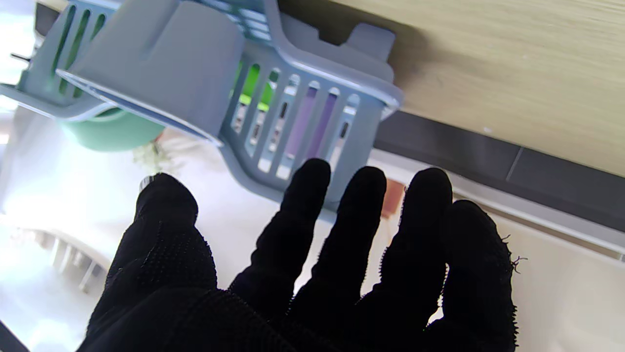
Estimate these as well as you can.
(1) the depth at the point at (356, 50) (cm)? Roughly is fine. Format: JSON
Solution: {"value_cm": 26}
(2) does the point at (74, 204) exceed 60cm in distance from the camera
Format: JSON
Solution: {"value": true}
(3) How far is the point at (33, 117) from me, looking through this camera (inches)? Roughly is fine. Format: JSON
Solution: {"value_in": 36}
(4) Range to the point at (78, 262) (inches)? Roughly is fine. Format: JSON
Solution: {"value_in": 36}
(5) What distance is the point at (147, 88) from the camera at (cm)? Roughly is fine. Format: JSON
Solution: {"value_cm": 21}
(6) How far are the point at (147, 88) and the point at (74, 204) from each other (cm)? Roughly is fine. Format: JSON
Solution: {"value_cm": 99}
